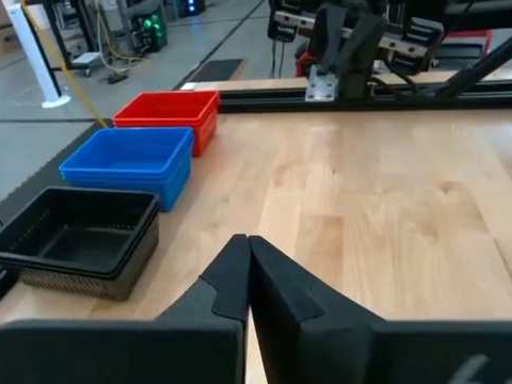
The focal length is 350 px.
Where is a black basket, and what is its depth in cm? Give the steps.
Position in the image: (77, 243)
Edge pixels: (62, 290), (79, 188)
Span in the image = √((79 − 62)² + (290 − 188)²) = 103 px
Actual span ≈ 11.8 cm
Depth = focal length × actual span ÷ span in the image = 350 × 11.8 ÷ 103 = 40.1 cm
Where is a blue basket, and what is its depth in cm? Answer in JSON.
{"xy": [131, 159], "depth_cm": 53.5}
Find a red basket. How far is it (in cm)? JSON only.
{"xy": [179, 108], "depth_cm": 62.1}
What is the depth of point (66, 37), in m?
4.616
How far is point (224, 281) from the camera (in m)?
0.074
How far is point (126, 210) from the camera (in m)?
0.398
